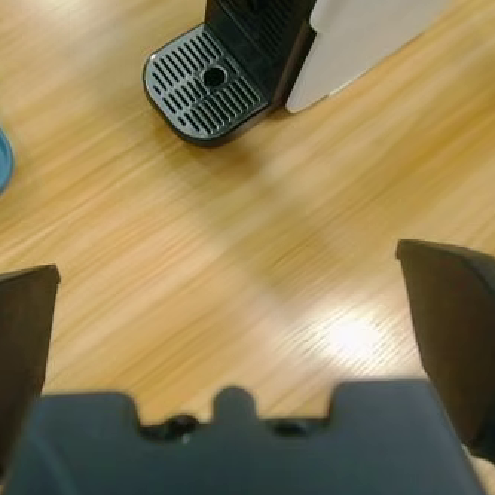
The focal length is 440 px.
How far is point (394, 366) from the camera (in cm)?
35.0
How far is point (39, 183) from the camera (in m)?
0.334
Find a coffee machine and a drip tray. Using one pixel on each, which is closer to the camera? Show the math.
Coffee machine: pixel (315, 2), depth: about 24.6 cm
Drip tray: pixel (199, 88), depth: about 34.2 cm
Compare the depths: 24.6 < 34.2
Answer: coffee machine
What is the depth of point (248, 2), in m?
0.289
